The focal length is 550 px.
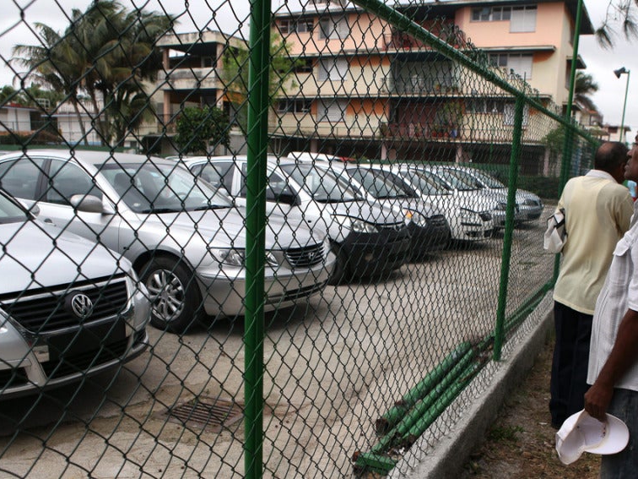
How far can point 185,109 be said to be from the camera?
4.75 ft

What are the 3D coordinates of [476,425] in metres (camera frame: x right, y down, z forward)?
(0.97, 1.15, 3.33)

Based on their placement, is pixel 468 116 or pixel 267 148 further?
pixel 468 116

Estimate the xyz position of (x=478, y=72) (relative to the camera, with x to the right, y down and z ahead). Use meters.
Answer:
(0.91, -0.95, 3.06)

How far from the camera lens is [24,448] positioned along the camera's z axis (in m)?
3.19

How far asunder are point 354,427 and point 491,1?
111ft

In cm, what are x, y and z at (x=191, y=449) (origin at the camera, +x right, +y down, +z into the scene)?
(-75, 123, 328)

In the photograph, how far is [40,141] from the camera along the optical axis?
127 cm

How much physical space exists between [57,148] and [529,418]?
3.70 m

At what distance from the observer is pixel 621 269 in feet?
6.65

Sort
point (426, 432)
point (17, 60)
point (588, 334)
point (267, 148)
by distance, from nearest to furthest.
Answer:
point (17, 60) < point (267, 148) < point (426, 432) < point (588, 334)

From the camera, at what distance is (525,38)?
105 feet

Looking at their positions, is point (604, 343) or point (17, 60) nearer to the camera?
point (17, 60)

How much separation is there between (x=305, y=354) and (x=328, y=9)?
3.54 m

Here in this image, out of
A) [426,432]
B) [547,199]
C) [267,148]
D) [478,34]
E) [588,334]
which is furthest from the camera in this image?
[478,34]

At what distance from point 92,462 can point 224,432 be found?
2.71 feet

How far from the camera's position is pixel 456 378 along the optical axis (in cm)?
361

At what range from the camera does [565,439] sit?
7.03ft

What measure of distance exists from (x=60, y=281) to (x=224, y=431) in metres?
1.36

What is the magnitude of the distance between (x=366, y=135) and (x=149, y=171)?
4048 mm

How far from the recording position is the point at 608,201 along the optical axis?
3.40 meters

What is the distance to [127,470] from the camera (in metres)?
3.03
